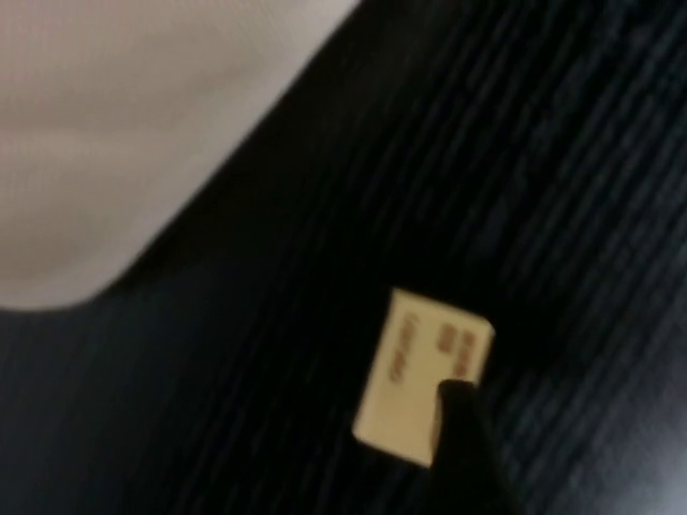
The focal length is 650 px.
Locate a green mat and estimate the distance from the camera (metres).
No green mat in this image.
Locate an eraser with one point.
(420, 388)
